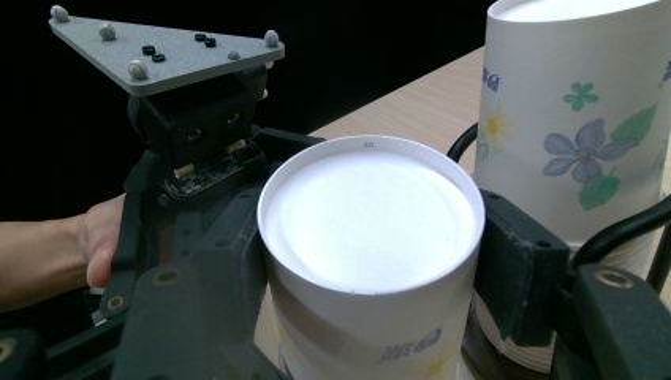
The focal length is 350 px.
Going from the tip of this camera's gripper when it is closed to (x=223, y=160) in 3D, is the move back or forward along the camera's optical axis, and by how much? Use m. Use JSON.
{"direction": "forward", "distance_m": 0.051}

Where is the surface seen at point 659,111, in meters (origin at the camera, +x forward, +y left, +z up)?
(0.104, -0.098, 0.024)

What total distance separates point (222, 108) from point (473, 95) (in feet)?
1.32

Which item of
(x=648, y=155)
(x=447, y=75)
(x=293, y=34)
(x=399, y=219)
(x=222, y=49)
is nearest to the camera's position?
(x=399, y=219)

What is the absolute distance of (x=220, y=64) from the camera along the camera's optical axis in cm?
13.1

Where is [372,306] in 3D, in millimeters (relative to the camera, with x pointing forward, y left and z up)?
(68, -8, -23)

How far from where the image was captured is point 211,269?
67mm

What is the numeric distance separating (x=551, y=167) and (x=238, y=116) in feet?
0.41

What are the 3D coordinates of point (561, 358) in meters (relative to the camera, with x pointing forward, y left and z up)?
(0.070, -0.046, -0.035)

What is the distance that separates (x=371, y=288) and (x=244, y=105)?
0.11m

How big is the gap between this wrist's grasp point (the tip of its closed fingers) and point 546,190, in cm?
6.7

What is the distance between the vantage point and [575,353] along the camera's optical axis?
0.07 meters

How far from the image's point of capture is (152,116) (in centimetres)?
13.3

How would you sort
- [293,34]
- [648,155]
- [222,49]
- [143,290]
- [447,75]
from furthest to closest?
1. [293,34]
2. [447,75]
3. [222,49]
4. [648,155]
5. [143,290]

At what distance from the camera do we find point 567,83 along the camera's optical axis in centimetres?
10.1

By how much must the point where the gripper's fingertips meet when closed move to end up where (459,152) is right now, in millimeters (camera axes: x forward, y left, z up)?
(53, -51, 24)

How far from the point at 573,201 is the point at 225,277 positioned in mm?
118

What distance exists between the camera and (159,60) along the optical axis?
0.13m

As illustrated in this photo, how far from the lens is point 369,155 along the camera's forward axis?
95 mm

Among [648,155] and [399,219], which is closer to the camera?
[399,219]

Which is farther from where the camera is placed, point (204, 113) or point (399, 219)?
point (204, 113)

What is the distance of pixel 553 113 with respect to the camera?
107 mm

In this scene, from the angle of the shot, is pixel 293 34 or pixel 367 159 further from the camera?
pixel 293 34

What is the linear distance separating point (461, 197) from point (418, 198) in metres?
0.01

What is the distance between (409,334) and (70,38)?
157 millimetres

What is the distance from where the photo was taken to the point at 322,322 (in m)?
0.07

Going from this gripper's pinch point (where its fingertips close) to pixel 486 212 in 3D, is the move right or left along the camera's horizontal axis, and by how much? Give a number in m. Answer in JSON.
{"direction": "right", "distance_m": 0.029}
